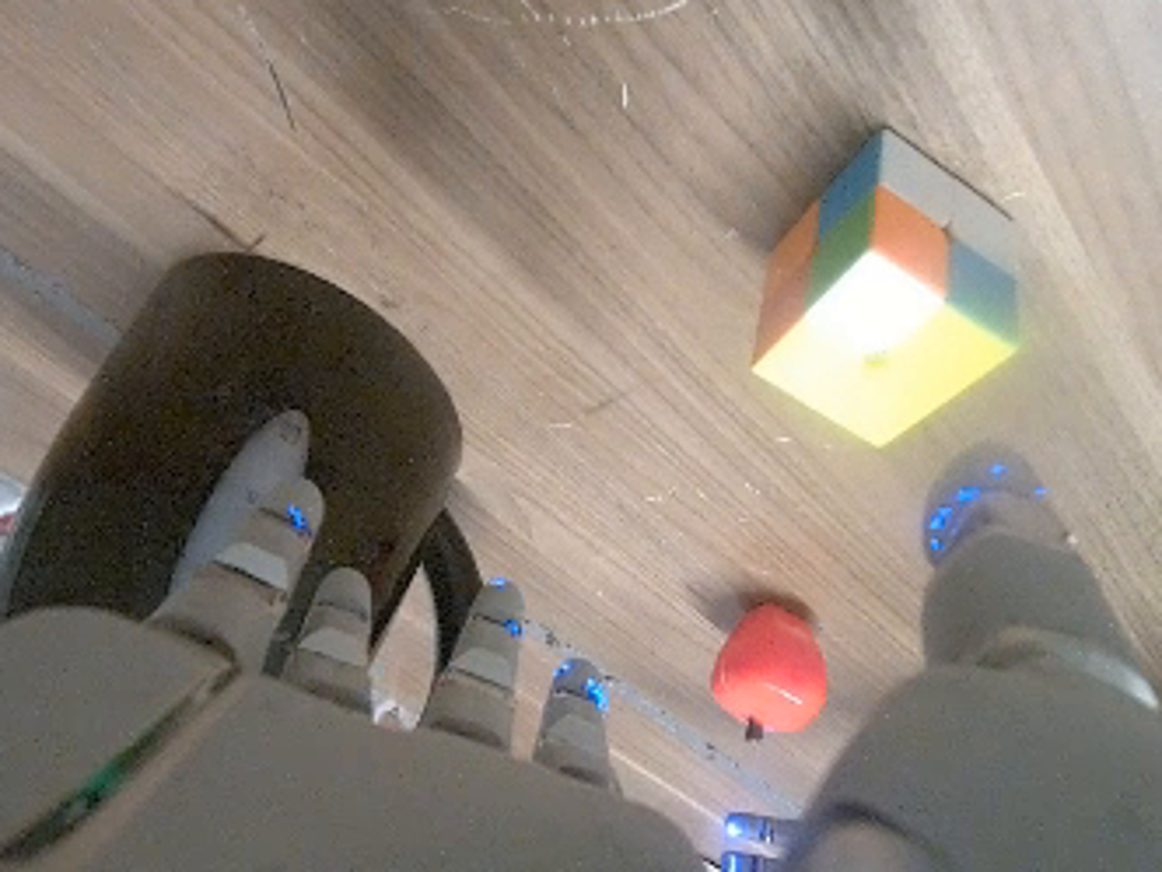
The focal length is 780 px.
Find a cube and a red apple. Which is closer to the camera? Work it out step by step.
Cube: pixel (890, 285), depth: about 19.3 cm
Red apple: pixel (768, 656), depth: about 39.2 cm
Depths: 19.3 < 39.2
Closer: cube
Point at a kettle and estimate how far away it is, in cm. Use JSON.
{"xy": [218, 446], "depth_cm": 28.0}
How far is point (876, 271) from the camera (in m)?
0.191
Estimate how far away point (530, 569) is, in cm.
45.9
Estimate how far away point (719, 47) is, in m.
0.208
